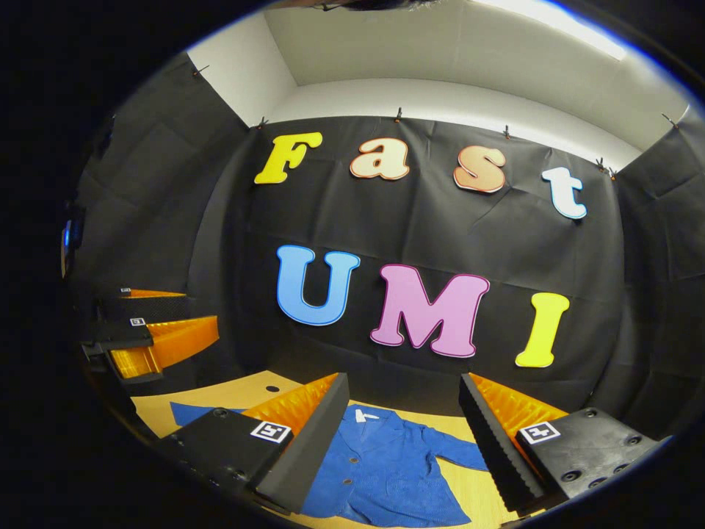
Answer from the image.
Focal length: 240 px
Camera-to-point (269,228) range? Close to 89.3 cm.
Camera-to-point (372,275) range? Close to 74.7 cm.
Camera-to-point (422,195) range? Close to 71.8 cm.
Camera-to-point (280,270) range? Close to 84.8 cm.
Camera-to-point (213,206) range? Close to 86.7 cm.
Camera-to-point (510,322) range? Close to 58.3 cm.
